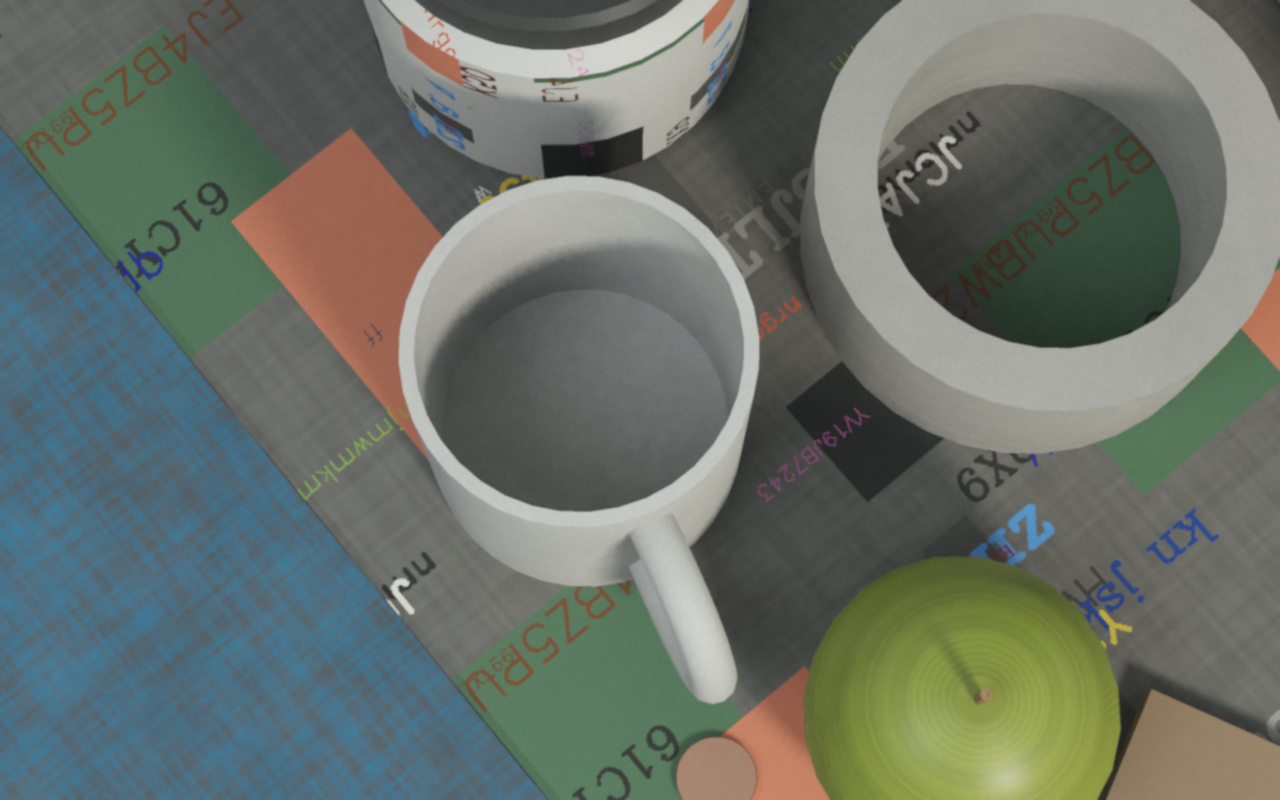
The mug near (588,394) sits 59.7 centimetres from the camera.
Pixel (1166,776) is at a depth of 57.6 centimetres.
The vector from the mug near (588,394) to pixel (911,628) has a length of 10.5 centimetres.
